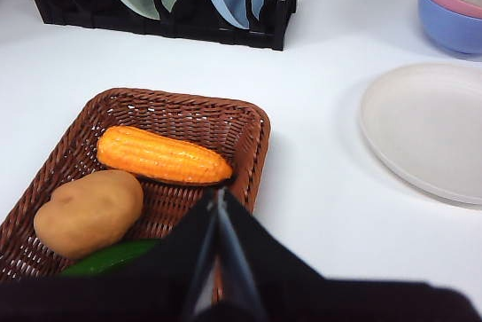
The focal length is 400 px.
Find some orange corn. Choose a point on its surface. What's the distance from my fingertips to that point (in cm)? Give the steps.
Where the fingertips would meet: pixel (221, 219), depth ~ 12.3 cm
Orange corn: pixel (161, 157), depth ~ 37.3 cm
Forward = object depth - fingertip depth = 37.3 - 12.3 = 25.0 cm
Right of the fingertips ~ -5.4 cm
Down from the fingertips ~ 0.3 cm
Distance = sqrt(forward**2 + right**2 + down**2) = sqrt(25.0**2 + (-5.4)**2 + 0.3**2) = 25.6 cm
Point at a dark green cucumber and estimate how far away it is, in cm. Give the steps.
Location: (109, 258)
Edge pixels: (105, 247), (113, 267)
Size in the image = sqrt((113 - 105)**2 + (267 - 247)**2) = 22 px
Physical size ~ 1.7 cm
Distance from the camera = focal length * physical size / size in the image = 400 * 1.7 / 22 = 30.9 cm
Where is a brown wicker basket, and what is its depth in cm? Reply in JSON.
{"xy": [184, 112], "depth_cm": 42.0}
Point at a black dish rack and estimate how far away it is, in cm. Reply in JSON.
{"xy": [184, 11], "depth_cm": 63.3}
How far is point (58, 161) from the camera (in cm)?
37.0
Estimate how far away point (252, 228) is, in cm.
10.0
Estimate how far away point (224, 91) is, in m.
0.52
